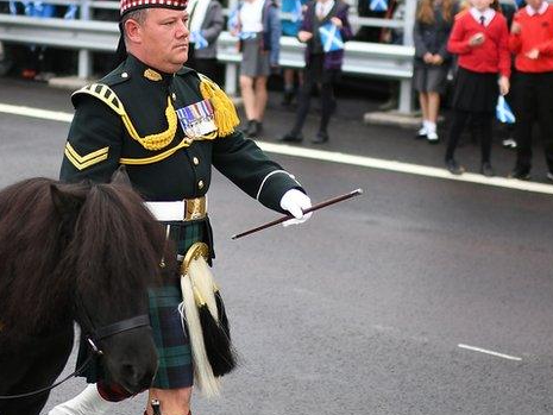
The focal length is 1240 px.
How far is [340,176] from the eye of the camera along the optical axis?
1179cm

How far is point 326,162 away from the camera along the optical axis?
12.5 meters

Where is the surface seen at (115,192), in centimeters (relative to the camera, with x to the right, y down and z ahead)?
(-50, -5, 383)

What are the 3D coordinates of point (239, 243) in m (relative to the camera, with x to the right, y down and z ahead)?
(-0.28, 0.27, 9.35)

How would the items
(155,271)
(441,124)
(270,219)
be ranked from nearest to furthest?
(155,271) → (270,219) → (441,124)

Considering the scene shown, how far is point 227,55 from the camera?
16067mm

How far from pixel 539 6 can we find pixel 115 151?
8621 mm

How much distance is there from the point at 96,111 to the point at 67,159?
0.21m

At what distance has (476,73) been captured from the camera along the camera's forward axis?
1235cm

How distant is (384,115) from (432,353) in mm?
8031

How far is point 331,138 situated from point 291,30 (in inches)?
101

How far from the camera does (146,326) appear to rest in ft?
12.3

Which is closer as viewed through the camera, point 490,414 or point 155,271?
point 155,271

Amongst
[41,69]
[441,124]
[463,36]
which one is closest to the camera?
[463,36]

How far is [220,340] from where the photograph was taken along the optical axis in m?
4.78

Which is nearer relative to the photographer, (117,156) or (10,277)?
(10,277)

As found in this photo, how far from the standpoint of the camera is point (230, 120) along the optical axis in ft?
16.7

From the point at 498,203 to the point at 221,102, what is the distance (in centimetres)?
629

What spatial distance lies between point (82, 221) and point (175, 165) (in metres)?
1.07

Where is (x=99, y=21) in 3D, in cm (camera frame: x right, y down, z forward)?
(-245, -257, 1716)

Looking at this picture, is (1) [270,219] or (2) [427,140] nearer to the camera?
(1) [270,219]

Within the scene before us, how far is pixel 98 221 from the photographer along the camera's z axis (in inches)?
146

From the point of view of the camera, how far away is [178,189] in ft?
15.7
